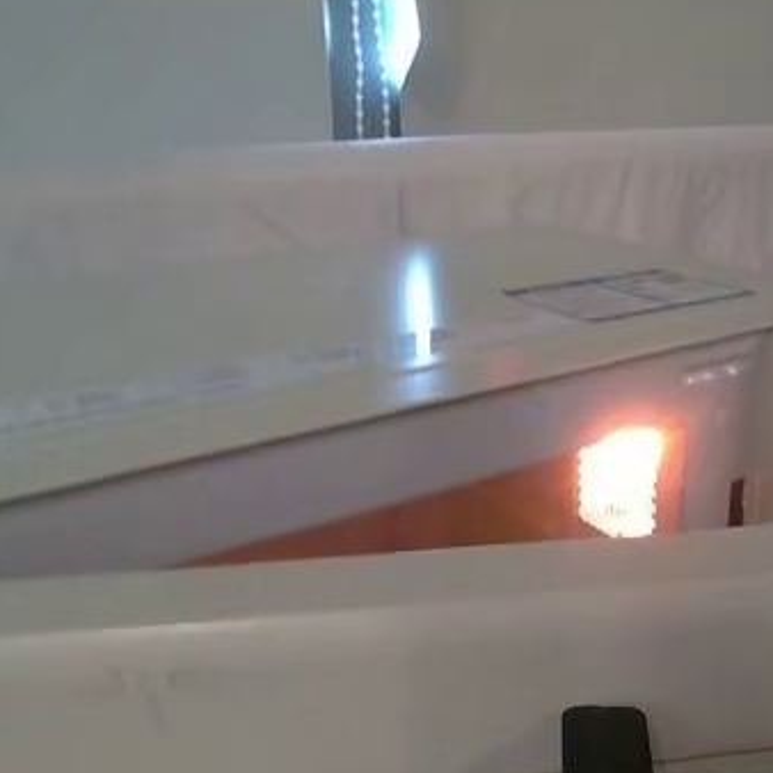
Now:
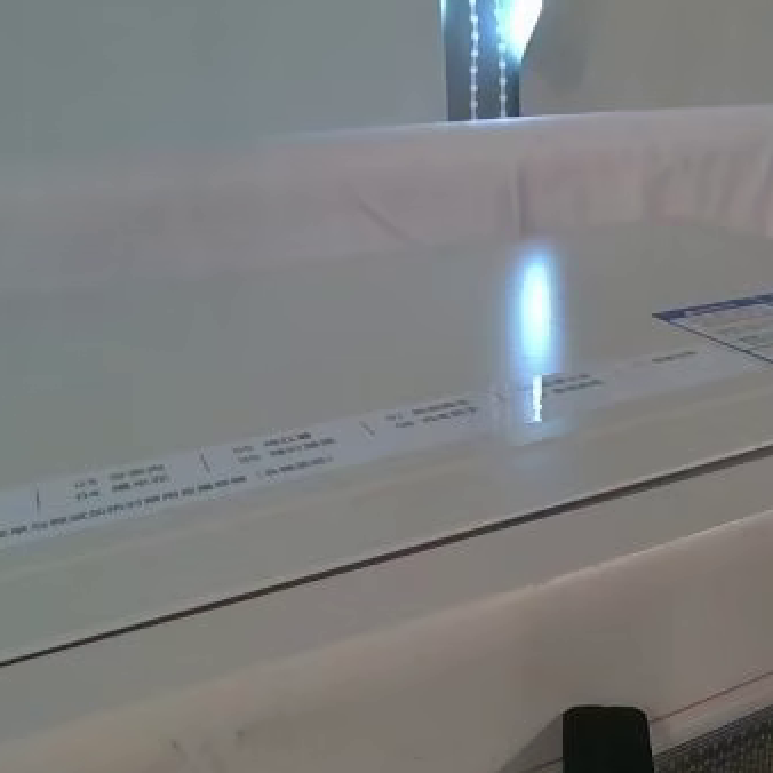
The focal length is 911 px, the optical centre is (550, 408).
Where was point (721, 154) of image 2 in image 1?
[577, 172]
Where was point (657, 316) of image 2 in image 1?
[506, 293]
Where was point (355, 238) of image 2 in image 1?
[253, 243]
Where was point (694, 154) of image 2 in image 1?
[553, 172]
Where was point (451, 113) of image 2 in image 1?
[337, 133]
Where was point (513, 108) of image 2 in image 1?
[395, 130]
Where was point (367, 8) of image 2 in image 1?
[257, 39]
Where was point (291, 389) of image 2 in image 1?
[210, 347]
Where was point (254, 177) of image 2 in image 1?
[161, 188]
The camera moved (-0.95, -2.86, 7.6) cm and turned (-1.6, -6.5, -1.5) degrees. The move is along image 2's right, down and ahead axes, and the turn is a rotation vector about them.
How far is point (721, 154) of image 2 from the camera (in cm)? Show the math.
Match in image 1: (577, 172)
Lens distortion: small
With the camera's turn undone = (577, 172) rotated by (1.6, 6.5, 1.5) degrees = (689, 144)
Parallax in x = 689 - 721 = -32 px
Pixels from centre = 689 - 550 = 139 px
Depth = (focal length * move right - pixels from centre * move ahead) / parallax = (911 * (-0.95) - 139 * 7.6) / (-32) = (-865.45 - 1056.4) / (-32) = -1921.85 / (-32) = 60.1 cm
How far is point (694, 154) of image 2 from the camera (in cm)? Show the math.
Match in image 1: (553, 172)
Lens distortion: small
With the camera's turn undone = (553, 172) rotated by (1.6, 6.5, 1.5) degrees = (664, 144)
Parallax in x = 664 - 694 = -30 px
Pixels from centre = 664 - 550 = 114 px
Depth = (focal length * move right - pixels from centre * move ahead) / parallax = (911 * (-0.95) - 114 * 7.6) / (-30) = (-865.45 - 866.4) / (-30) = -1731.85 / (-30) = 57.7 cm
